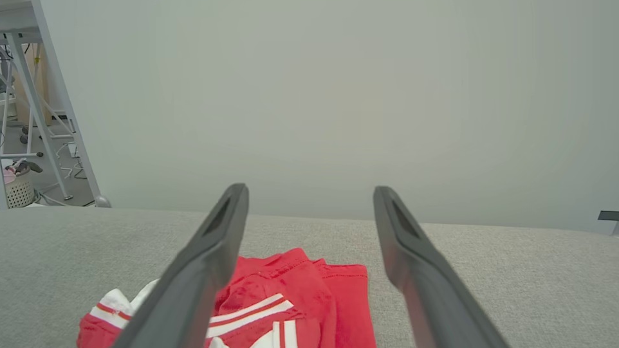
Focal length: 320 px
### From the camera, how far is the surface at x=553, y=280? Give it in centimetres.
33.8

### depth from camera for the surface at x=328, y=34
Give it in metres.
0.553

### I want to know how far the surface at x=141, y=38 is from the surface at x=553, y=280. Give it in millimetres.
776

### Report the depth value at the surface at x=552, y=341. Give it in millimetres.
269

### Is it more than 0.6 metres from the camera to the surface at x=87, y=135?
yes

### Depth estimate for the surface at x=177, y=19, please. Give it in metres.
0.596

